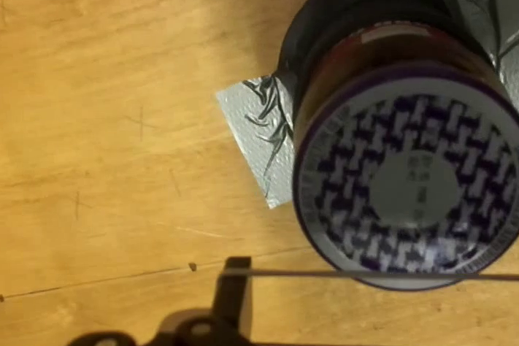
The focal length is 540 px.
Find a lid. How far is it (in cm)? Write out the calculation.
Position in the image: (417, 173)
Opposite edges: (414, 63), (414, 271)
Size in pixels = 271 − 63 = 208 px
Real size ≈ 6.0 cm
Distance from the camera = focal length × real size ÷ size in pixels = 540 × 6.0 ÷ 208 = 15.6 cm
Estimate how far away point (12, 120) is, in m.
0.298
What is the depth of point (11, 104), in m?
0.294
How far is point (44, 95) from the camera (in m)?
0.290
